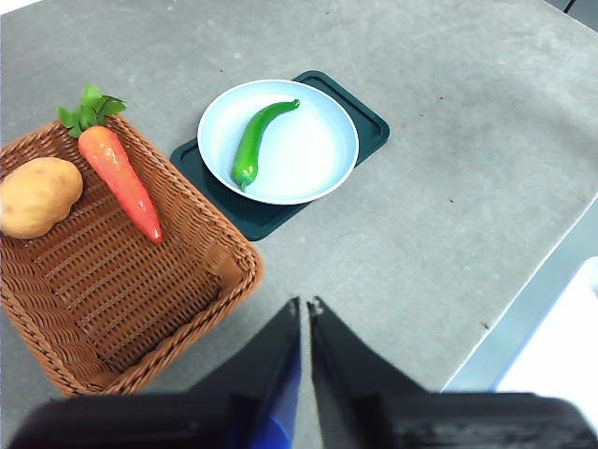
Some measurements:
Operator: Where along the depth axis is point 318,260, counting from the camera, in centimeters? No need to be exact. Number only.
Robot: 48
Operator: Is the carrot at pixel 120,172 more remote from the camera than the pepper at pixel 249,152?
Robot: No.
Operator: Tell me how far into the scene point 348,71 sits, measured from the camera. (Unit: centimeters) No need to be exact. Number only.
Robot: 65
